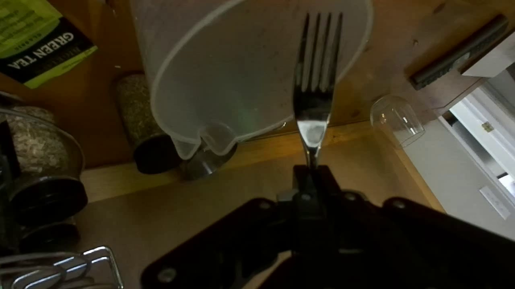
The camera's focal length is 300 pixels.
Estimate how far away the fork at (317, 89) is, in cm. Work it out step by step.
True size ≈ 2.0 cm
Edges: (294, 87), (333, 91)
Apparent size = √((333 − 294)² + (91 − 87)²) = 39 px
Distance = focal length × true size ÷ apparent size = 300 × 2.0 ÷ 39 = 15.4 cm
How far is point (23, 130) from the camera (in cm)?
23.2
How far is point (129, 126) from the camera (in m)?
0.260
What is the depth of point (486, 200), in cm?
84.2
